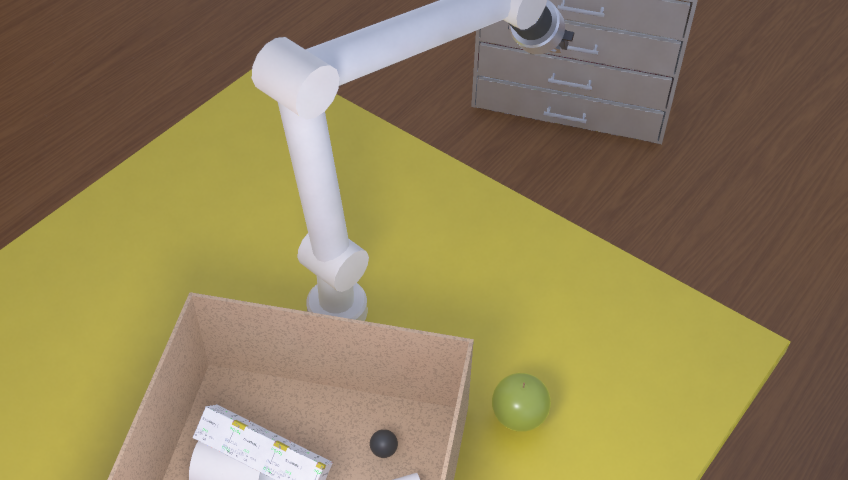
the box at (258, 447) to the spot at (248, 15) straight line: 2.3 m.
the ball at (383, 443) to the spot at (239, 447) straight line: 0.2 m.
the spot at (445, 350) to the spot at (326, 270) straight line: 0.2 m.
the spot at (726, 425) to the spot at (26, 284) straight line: 1.1 m.
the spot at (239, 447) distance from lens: 1.4 m.
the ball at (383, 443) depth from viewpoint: 1.5 m.
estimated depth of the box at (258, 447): 1.3 m.
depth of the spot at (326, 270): 1.5 m.
